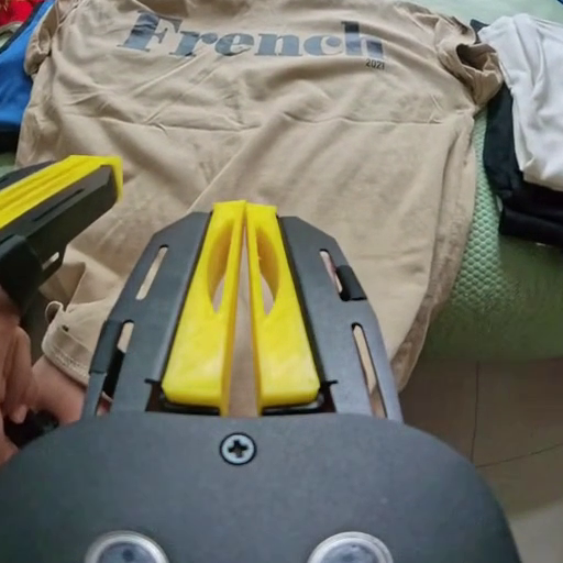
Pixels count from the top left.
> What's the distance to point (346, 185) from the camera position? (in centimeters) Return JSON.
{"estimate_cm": 30.0}
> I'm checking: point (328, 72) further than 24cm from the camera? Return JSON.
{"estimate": true}
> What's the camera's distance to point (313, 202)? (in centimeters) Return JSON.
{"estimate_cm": 29.5}
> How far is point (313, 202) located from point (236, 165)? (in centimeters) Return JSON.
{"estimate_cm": 9.0}
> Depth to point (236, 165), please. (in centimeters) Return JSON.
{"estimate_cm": 30.3}
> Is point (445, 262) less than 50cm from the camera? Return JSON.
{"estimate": true}
